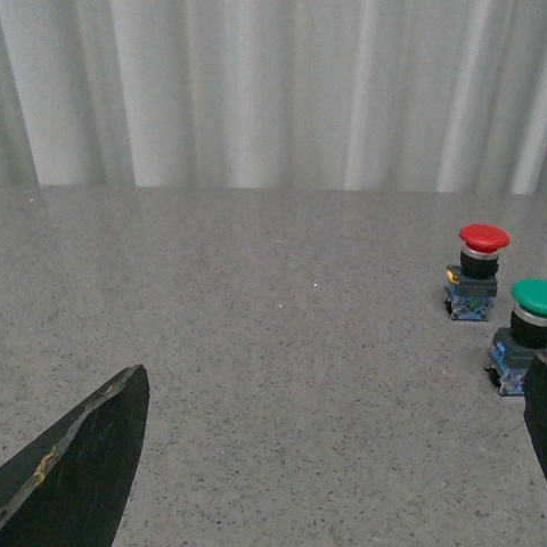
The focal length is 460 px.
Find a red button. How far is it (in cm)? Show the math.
Pixel: (483, 238)
Edge pixels: (463, 239), (508, 239)
Size in the image = 508 − 463 = 45 px
Real size ≈ 3.4 cm
Distance from the camera = focal length × real size / size in the image = 460 × 3.4 / 45 = 34.8 cm
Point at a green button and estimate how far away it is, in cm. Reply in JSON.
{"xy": [546, 299], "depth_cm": 27.7}
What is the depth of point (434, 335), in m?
0.368
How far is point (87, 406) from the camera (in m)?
0.080
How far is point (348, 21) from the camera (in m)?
0.581
